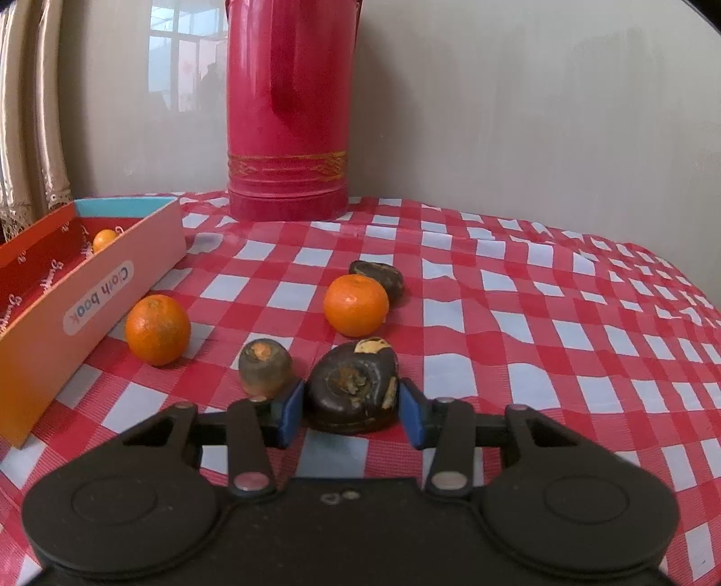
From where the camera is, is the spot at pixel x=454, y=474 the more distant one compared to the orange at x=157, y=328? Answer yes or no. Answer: no
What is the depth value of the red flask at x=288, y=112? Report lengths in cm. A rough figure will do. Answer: 28
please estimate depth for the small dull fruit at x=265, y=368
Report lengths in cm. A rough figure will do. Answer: 16
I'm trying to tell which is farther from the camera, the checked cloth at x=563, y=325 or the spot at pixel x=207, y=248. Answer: spot at pixel x=207, y=248
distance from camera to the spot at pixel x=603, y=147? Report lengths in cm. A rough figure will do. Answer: 36
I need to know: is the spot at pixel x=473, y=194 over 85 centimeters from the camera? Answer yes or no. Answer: no
